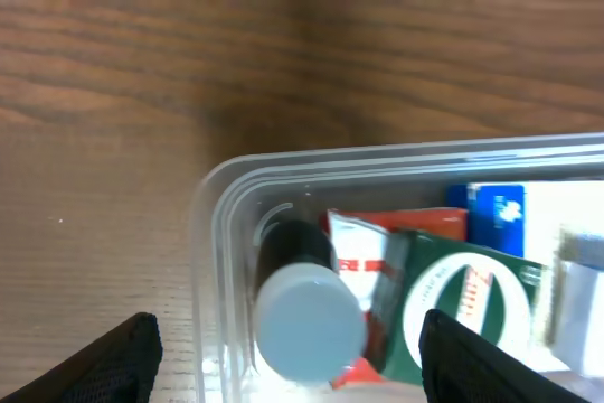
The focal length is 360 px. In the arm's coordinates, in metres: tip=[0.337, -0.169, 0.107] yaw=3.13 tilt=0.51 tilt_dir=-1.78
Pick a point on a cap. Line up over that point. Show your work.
Cap: at (309, 322)
Going straight down, the gripper lands at: (276, 326)
Gap right in the picture ≈ 0.009 m
Gap up in the picture ≈ 0.001 m
Picture right, in the arm's axes = (cos(yaw), sin(yaw)) = (cos(3.13), sin(3.13)) = (-1.000, 0.012)
Picture up, in the arm's axes = (-sin(yaw), cos(yaw)) = (-0.012, -1.000)
Move = gap right * picture right + gap up * picture up = 0.009 * (-1.000, 0.012) + 0.001 * (-0.012, -1.000) = (-0.009, -0.001) m
Goal = tip + move = (0.337, -0.169) + (-0.009, -0.001) = (0.328, -0.170) m
Length of the move = sqrt((-0.009)^2 + (-0.001)^2) = 0.009 m
Already lined up (within 0.02 m)? 0.009 < 0.02, so yes
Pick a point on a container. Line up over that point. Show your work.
Container: at (384, 178)
Going straight down, the gripper lands at: (276, 326)
Gap right in the picture ≈ 0.075 m
Gap up in the picture ≈ 0.054 m
Picture right, in the arm's axes = (cos(yaw), sin(yaw)) = (cos(3.13), sin(3.13)) = (-1.000, 0.012)
Picture up, in the arm's axes = (-sin(yaw), cos(yaw)) = (-0.012, -1.000)
Move = gap right * picture right + gap up * picture up = 0.075 * (-1.000, 0.012) + 0.054 * (-0.012, -1.000) = (-0.076, -0.053) m
Goal = tip + move = (0.337, -0.169) + (-0.076, -0.053) = (0.261, -0.222) m
Length of the move = sqrt((-0.076)^2 + (-0.053)^2) = 0.093 m
Already lined up (within 0.02 m)? 0.093 >= 0.02, so no
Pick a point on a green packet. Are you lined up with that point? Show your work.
Green packet: at (449, 274)
Going straight down, the gripper lands at: (276, 326)
Gap right in the picture ≈ 0.081 m
Gap up in the picture ≈ 0.006 m
Picture right, in the arm's axes = (cos(yaw), sin(yaw)) = (cos(3.13), sin(3.13)) = (-1.000, 0.012)
Picture up, in the arm's axes = (-sin(yaw), cos(yaw)) = (-0.012, -1.000)
Move = gap right * picture right + gap up * picture up = 0.081 * (-1.000, 0.012) + 0.006 * (-0.012, -1.000) = (-0.081, -0.005) m
Goal = tip + move = (0.337, -0.169) + (-0.081, -0.005) = (0.256, -0.174) m
Length of the move = sqrt((-0.081)^2 + (-0.005)^2) = 0.081 m
Lined up (within 0.02 m)? 0.081 >= 0.02, so no
